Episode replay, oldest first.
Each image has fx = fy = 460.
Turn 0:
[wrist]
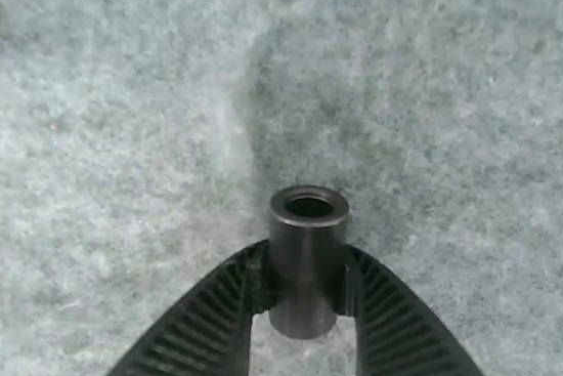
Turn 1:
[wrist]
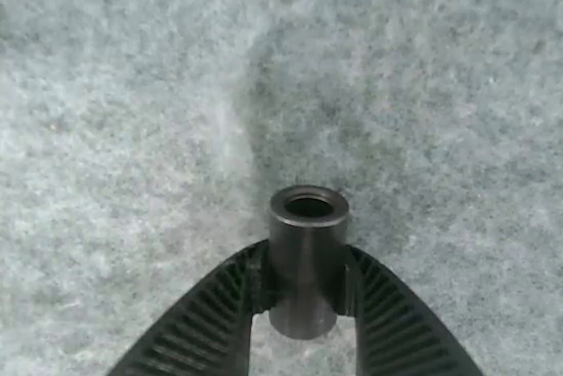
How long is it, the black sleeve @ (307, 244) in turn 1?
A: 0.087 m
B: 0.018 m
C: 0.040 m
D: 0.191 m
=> C
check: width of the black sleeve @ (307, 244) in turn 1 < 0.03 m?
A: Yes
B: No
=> A
